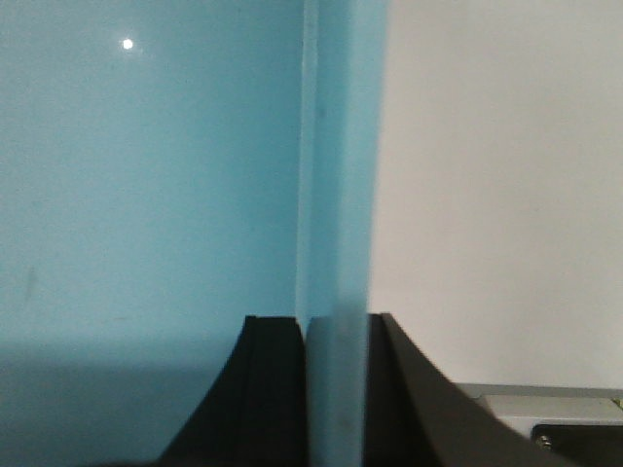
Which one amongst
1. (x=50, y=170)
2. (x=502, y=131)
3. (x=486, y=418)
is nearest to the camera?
(x=486, y=418)

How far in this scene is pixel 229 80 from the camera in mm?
190

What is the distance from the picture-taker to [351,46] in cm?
9.5

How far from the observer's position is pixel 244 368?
0.085 metres

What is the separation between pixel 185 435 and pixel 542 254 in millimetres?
275

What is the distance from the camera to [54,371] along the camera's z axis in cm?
19.3

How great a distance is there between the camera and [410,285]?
0.966ft

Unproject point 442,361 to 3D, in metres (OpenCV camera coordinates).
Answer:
(0.083, 0.091, 0.302)

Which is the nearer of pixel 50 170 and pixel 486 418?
pixel 486 418

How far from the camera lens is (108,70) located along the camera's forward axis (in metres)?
0.184

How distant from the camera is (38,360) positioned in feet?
0.630

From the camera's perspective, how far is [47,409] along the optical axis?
0.638 ft

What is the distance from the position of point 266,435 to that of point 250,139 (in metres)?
0.143

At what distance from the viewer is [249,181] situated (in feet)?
0.653

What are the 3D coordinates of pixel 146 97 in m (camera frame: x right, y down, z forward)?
(-0.065, -0.047, 0.187)

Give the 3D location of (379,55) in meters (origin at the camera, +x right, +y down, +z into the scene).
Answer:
(0.040, -0.094, 0.278)

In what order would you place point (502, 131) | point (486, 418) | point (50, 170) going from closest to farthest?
point (486, 418)
point (50, 170)
point (502, 131)

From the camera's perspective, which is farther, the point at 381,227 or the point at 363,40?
the point at 381,227

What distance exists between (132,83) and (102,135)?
24 millimetres

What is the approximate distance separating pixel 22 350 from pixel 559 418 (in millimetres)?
285

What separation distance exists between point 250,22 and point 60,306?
13.7 centimetres

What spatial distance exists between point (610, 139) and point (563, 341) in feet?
0.414

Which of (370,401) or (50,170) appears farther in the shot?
(50,170)
